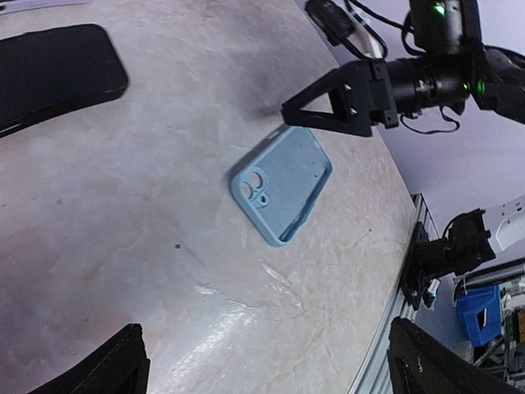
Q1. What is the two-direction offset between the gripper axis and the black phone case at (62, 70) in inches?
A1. 5.5 in left and 3.9 in up

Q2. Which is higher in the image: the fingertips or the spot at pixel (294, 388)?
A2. the fingertips

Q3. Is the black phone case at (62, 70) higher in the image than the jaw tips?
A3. yes

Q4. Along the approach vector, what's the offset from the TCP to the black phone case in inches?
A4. ~4.5 in

